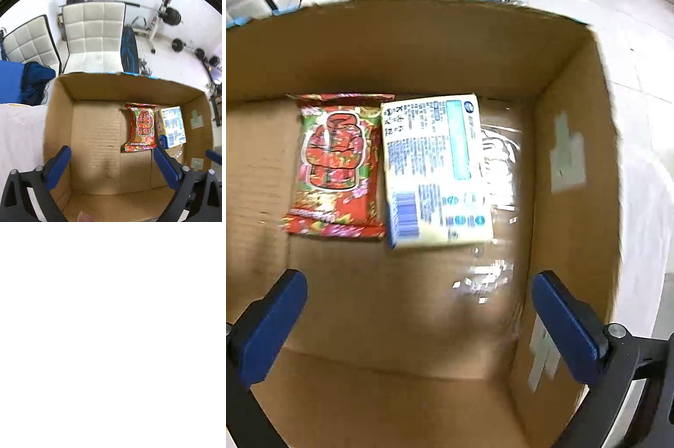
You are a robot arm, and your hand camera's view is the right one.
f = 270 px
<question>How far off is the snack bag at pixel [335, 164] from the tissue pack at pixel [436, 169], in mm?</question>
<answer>87 mm</answer>
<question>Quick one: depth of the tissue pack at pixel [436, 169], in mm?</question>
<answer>144 mm</answer>
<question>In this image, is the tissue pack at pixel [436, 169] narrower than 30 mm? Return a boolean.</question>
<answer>false</answer>
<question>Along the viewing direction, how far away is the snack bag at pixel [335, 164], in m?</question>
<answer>0.193 m</answer>
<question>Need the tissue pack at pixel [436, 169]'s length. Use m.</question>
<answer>0.082 m</answer>
